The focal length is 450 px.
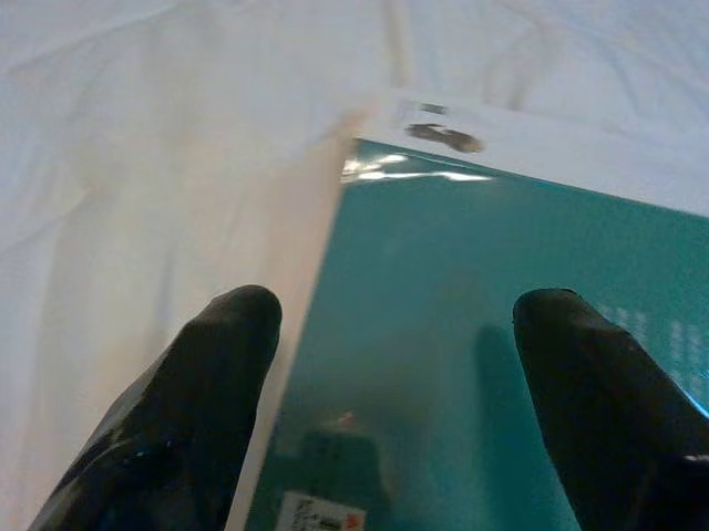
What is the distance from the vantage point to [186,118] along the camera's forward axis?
0.644ft

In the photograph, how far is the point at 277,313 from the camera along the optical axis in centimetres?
10.2

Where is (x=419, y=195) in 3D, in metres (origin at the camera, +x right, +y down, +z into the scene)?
(0.021, -0.025, 0.157)

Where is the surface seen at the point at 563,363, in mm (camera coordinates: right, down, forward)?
(35, 16, 77)

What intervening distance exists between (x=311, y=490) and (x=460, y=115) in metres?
0.153

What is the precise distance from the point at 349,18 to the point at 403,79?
5.8 centimetres

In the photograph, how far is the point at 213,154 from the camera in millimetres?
184

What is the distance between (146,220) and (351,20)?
0.488ft

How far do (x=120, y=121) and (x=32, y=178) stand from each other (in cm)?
4.2

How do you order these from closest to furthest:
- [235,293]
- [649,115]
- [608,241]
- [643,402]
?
[643,402] → [235,293] → [608,241] → [649,115]

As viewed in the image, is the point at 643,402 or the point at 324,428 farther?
the point at 324,428

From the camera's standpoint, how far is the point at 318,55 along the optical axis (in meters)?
0.218

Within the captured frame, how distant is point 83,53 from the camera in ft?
0.728

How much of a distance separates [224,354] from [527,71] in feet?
0.672

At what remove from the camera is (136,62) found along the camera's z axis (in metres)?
0.218

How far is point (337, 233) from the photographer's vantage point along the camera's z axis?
150 mm

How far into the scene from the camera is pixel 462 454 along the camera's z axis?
115 mm

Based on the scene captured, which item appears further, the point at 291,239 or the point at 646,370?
the point at 291,239

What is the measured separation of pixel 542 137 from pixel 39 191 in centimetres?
20.2

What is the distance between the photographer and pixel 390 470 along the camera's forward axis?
11.2 centimetres

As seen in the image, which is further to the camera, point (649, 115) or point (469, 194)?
point (649, 115)

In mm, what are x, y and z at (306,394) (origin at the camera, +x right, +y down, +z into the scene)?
(-14, 34, 122)

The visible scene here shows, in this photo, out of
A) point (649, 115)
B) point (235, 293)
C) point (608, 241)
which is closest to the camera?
point (235, 293)
